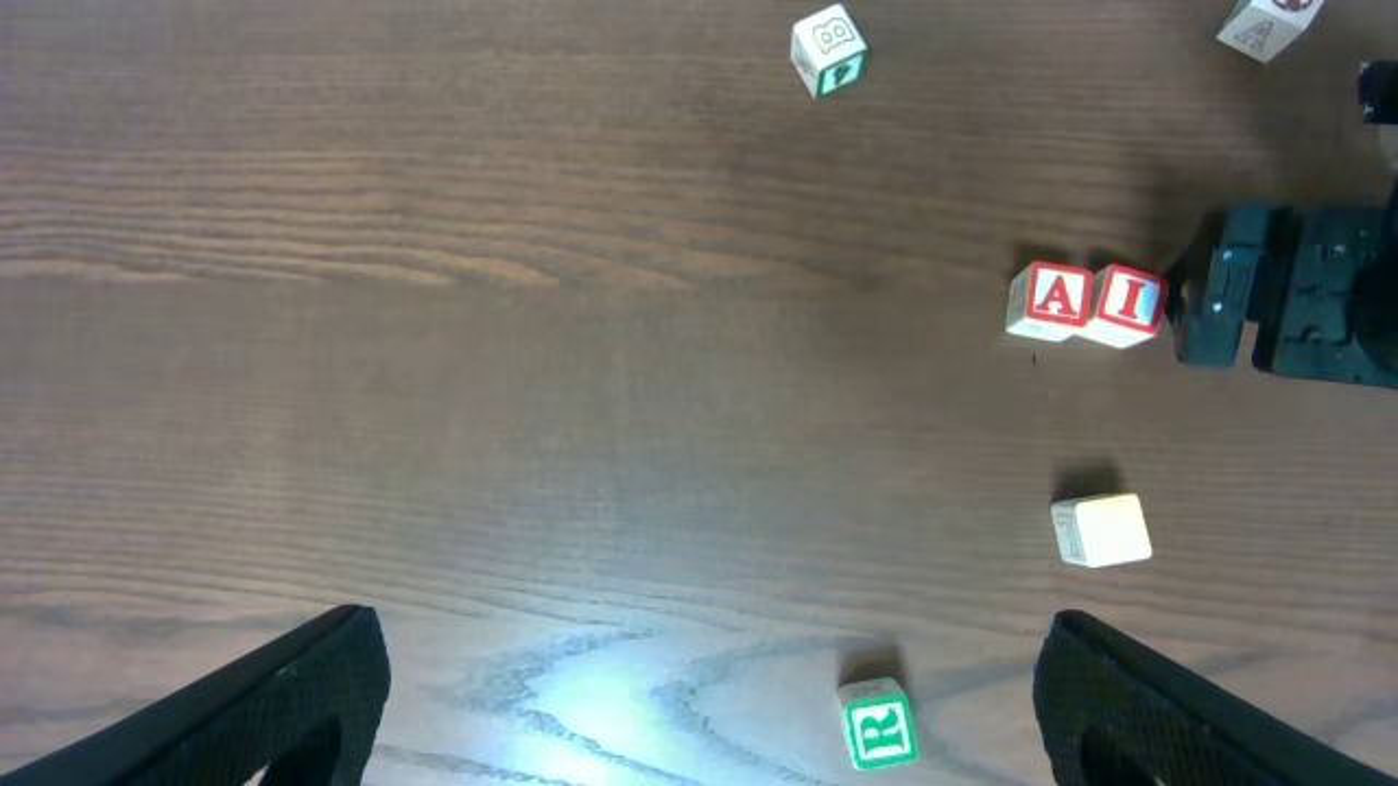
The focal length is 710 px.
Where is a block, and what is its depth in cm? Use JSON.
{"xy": [1099, 522], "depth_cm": 32.8}
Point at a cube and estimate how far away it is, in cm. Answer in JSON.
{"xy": [826, 42], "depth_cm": 37.2}
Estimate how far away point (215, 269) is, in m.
0.41
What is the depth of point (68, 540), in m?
0.39
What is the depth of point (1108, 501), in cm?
32.9
